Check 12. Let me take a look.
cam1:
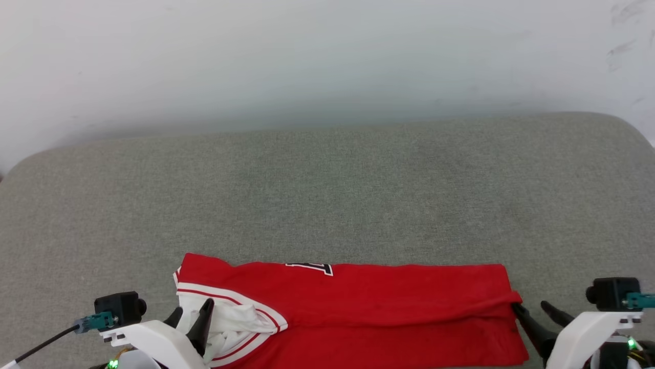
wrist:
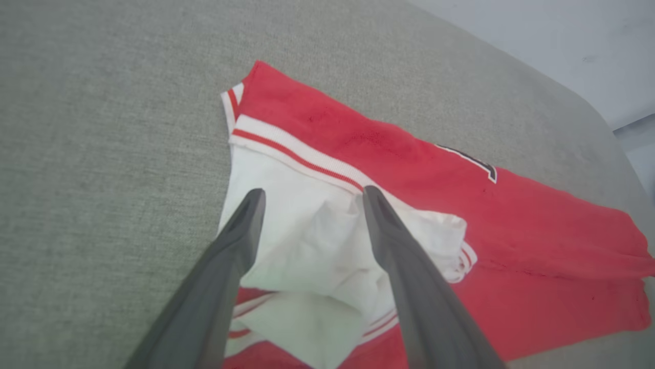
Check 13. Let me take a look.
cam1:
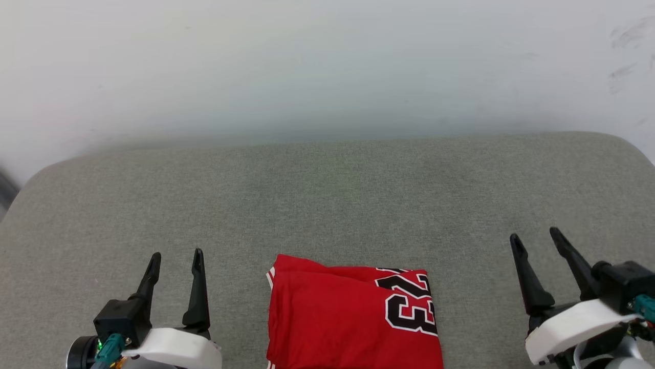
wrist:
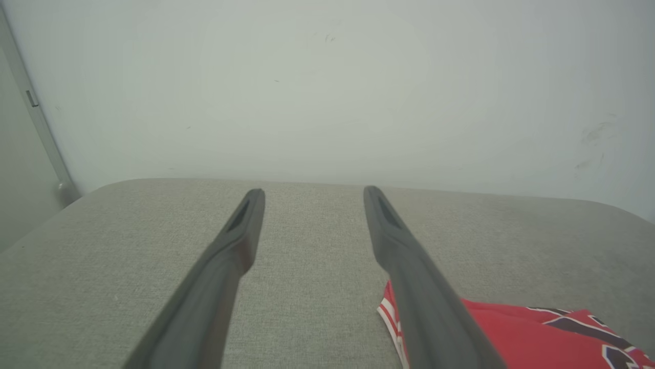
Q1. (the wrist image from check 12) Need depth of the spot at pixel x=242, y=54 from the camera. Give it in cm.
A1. Approx. 17.9 cm

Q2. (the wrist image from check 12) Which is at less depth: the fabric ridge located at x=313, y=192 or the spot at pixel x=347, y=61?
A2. The fabric ridge located at x=313, y=192

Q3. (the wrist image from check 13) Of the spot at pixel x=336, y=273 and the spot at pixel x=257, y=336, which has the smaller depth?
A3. The spot at pixel x=257, y=336

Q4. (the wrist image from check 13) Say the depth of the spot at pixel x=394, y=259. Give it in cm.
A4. Approx. 7.3 cm

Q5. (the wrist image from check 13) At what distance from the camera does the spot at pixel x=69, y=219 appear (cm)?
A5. Approx. 34.6 cm

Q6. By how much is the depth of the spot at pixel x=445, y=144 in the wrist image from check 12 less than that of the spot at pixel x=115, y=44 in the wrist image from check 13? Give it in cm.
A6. 29.8 cm

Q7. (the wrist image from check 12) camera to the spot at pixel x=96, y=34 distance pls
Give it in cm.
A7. Approx. 14.6 cm

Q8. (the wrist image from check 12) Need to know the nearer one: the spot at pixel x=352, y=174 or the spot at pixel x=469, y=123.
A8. The spot at pixel x=352, y=174

